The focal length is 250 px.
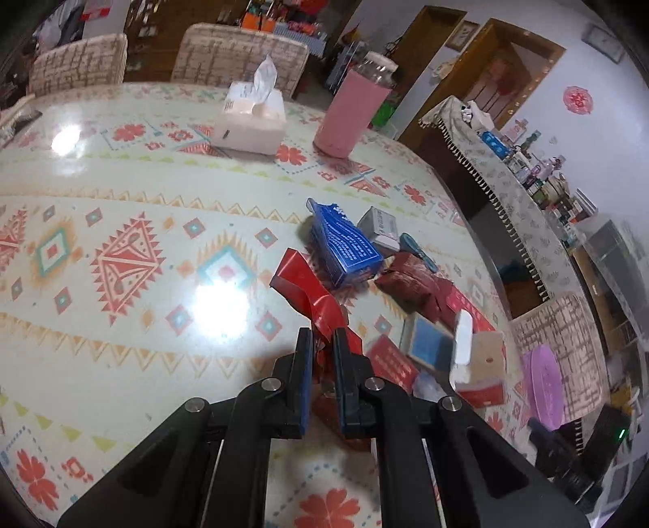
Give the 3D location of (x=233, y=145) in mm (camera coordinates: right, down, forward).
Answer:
(-117, -163, 282)

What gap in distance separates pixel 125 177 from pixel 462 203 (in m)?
1.826

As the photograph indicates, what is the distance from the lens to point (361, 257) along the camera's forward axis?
22.7 cm

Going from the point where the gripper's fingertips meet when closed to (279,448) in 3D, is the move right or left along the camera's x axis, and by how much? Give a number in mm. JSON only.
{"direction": "left", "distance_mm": 31}

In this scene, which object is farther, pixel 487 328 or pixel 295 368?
pixel 487 328

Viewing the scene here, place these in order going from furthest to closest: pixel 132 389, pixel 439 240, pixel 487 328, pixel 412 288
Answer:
pixel 439 240, pixel 487 328, pixel 412 288, pixel 132 389

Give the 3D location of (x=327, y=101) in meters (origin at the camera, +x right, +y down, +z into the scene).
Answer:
(0.056, -2.227, 2.753)

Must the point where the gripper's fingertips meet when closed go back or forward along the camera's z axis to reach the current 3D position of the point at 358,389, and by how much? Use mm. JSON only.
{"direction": "back", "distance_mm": 58}

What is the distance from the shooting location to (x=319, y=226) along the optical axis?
0.792 feet

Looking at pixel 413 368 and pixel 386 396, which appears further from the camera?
pixel 413 368

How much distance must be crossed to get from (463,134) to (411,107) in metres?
1.542

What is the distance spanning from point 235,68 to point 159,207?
0.659 metres

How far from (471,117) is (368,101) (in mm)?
1510

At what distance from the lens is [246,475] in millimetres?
38

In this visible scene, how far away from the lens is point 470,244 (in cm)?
44.1

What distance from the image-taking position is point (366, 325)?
0.765 ft

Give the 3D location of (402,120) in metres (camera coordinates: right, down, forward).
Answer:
(0.922, -1.745, 2.420)

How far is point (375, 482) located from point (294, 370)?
16.5 centimetres

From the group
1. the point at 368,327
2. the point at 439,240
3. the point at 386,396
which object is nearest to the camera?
the point at 386,396

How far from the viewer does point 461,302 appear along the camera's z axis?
0.919 feet

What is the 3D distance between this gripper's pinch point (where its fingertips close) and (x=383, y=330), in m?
0.125

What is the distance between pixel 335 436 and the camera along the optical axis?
0.538ft

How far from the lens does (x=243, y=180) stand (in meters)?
0.268

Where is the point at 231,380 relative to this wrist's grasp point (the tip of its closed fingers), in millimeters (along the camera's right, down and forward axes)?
(-65, 44, 27)

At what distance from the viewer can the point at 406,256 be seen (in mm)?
278

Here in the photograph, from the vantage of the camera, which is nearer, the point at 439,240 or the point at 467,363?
the point at 467,363

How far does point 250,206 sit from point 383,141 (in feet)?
1.450
